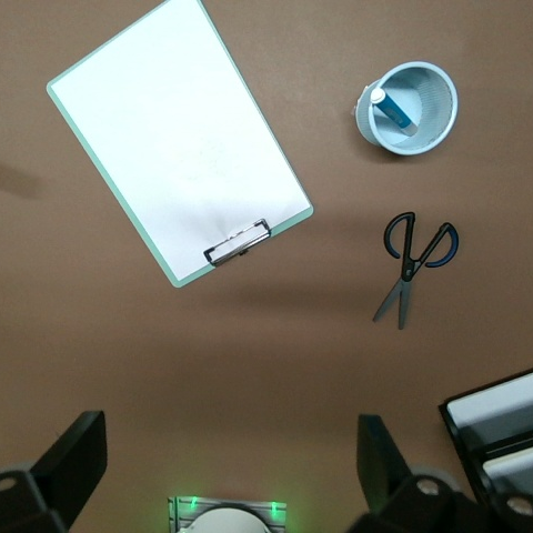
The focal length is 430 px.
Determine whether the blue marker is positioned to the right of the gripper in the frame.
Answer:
yes
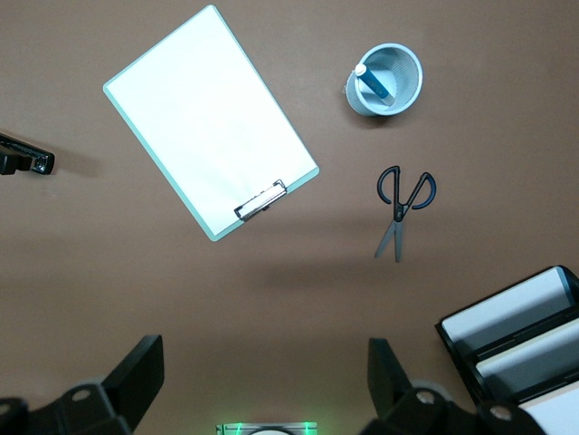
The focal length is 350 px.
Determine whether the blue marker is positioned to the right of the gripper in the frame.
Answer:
yes
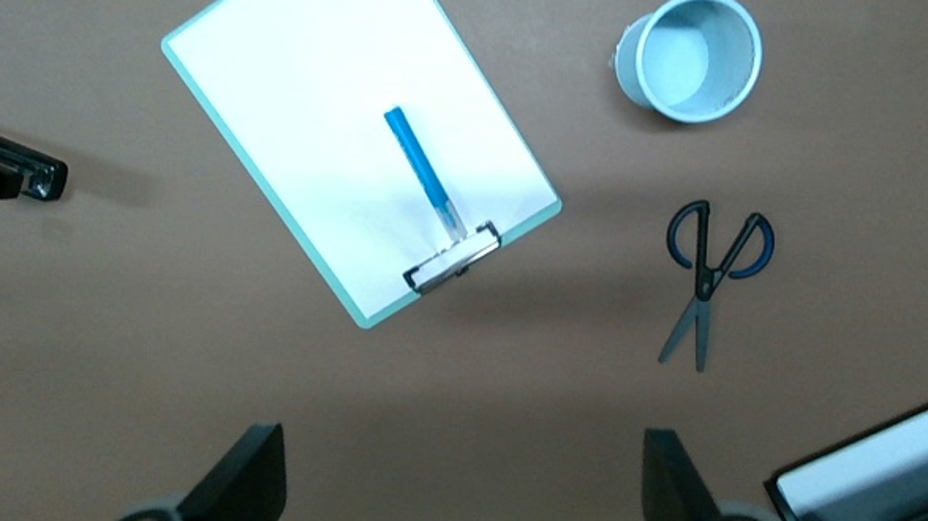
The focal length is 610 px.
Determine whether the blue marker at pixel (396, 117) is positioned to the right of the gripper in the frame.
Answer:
no
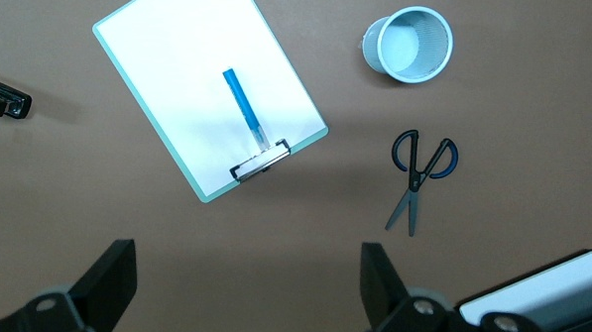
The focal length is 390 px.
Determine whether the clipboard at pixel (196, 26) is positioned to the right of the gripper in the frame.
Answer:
no
